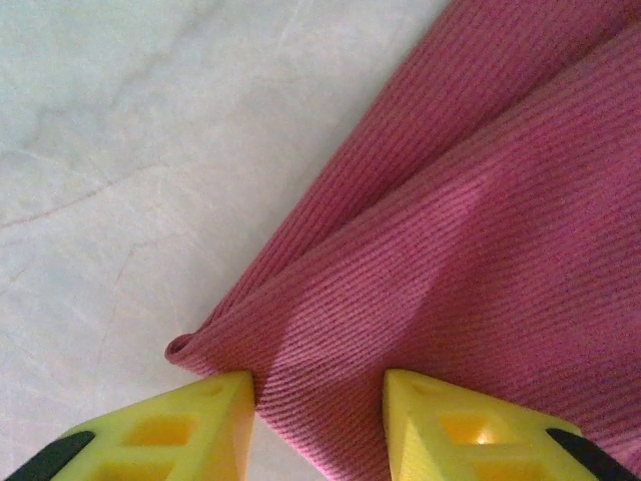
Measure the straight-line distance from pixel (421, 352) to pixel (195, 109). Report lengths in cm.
7.0
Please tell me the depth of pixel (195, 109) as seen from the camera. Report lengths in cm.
8.0
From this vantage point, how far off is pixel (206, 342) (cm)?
8.3
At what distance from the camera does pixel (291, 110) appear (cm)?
8.1
